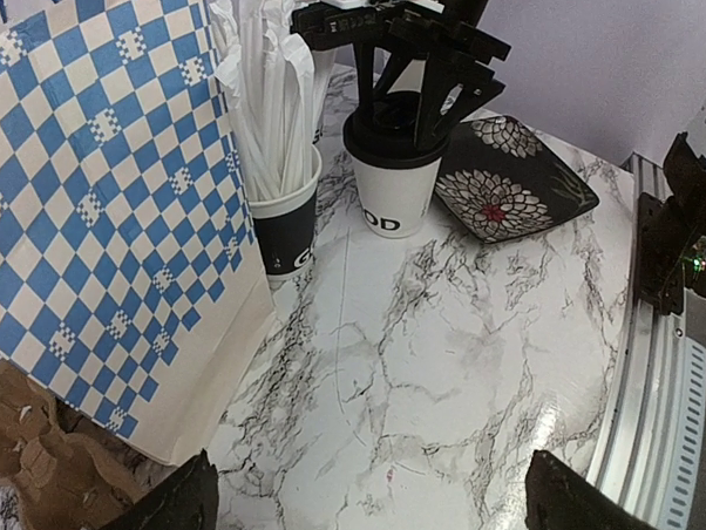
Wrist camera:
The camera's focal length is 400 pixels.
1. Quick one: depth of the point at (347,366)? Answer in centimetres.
I'd say 31 centimetres.
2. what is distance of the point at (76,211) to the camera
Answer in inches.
5 inches or so.
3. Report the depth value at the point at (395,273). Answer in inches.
That's 14 inches.
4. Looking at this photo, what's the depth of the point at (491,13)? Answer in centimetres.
About 50 centimetres.
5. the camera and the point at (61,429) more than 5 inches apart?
yep
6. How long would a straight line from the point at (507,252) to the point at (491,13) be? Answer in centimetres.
Roughly 40 centimetres in a straight line.
